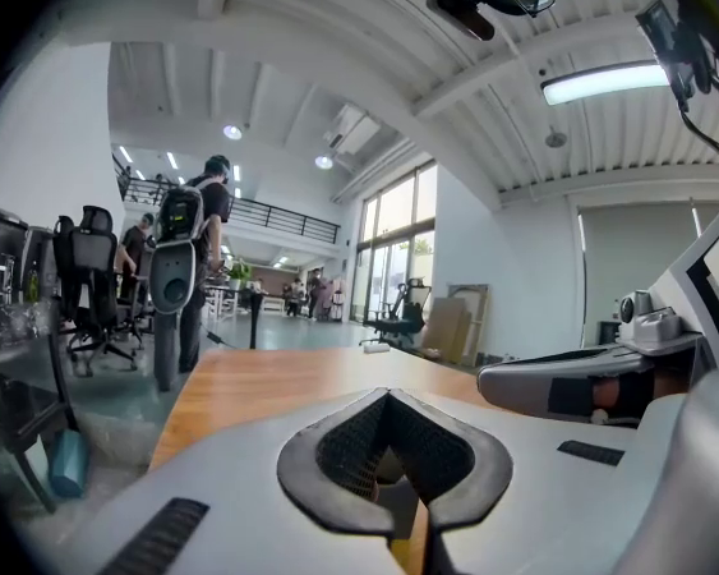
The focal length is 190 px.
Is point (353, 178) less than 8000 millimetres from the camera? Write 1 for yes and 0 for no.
1

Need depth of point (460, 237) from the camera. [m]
2.862 metres.

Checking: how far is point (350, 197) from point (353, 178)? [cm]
63.4 centimetres.

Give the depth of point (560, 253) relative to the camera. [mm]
1613 millimetres.

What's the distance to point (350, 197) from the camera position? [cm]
614.6 centimetres.

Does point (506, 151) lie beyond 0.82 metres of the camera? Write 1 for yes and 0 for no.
1

